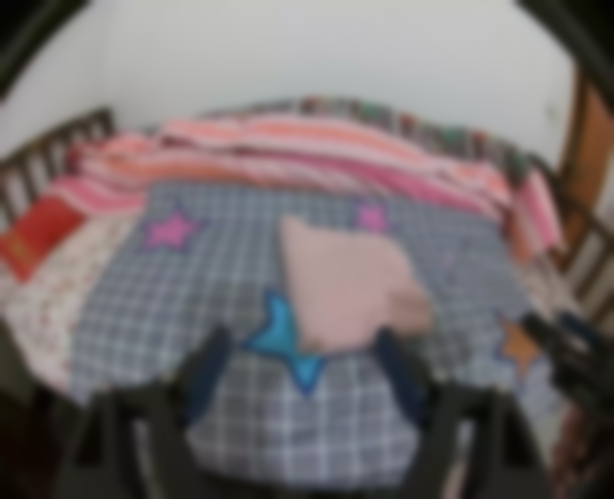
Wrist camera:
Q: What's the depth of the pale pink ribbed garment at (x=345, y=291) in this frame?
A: 31.6 cm
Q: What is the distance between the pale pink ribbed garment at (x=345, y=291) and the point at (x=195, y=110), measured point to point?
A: 85.0 cm
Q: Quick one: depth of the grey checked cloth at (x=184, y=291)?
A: 34.3 cm
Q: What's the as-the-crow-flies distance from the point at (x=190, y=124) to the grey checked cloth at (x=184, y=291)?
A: 49.6 cm
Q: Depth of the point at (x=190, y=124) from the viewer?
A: 52.4 cm
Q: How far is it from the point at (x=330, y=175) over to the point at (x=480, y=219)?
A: 43.7 cm
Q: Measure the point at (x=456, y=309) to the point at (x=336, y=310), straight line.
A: 23.8 cm
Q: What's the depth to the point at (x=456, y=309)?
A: 35.0 cm
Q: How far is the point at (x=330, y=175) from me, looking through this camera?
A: 54.1 cm
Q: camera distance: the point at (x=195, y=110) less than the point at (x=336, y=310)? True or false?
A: false
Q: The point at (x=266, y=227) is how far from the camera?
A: 51.2 cm
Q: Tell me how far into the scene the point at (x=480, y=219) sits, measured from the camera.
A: 51.6 cm
